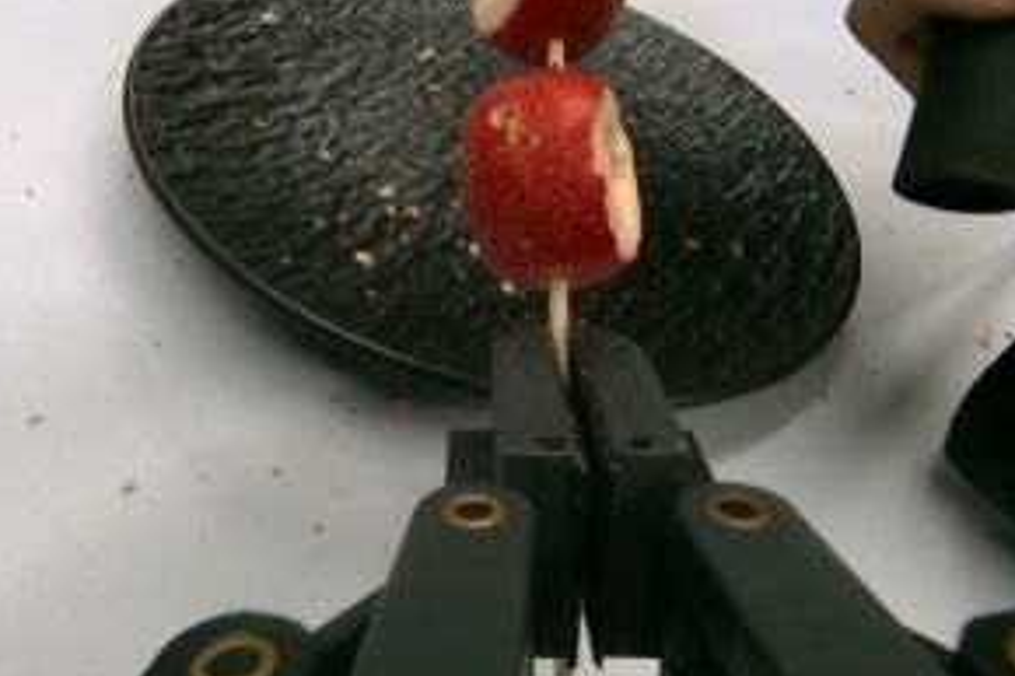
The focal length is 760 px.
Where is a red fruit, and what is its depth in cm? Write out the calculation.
Location: (547, 148)
Endpoints: (541, 70), (557, 277)
Apparent span = √((557 − 541)² + (277 − 70)²) = 208 px
Real span ≈ 2.5 cm
Depth = focal length × real span / apparent span = 760 × 2.5 / 208 = 9.1 cm
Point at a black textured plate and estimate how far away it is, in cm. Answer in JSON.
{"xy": [309, 71], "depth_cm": 22.8}
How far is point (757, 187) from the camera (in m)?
0.240
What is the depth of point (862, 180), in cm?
29.3
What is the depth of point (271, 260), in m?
0.160
